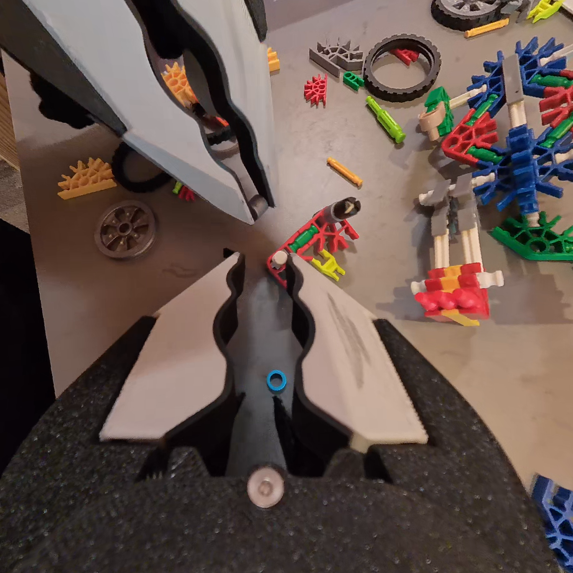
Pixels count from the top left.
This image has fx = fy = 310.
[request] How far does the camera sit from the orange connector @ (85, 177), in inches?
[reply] 7.6 inches
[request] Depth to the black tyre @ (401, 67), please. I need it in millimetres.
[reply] 207 millimetres
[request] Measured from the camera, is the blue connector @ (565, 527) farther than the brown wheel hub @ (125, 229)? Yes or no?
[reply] no
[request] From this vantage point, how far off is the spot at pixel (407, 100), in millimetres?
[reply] 197 millimetres
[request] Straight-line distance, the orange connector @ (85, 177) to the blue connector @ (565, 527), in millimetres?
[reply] 297 millimetres
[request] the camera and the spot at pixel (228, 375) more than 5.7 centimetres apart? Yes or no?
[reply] yes
